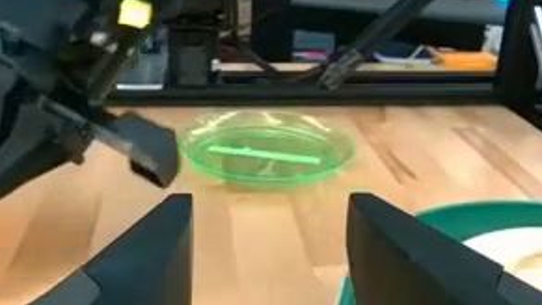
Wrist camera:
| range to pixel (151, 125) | 13.6 in |
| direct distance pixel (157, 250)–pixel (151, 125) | 10.8 in |
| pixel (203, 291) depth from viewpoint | 14.1 in |
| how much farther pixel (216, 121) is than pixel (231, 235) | 7.0 in |
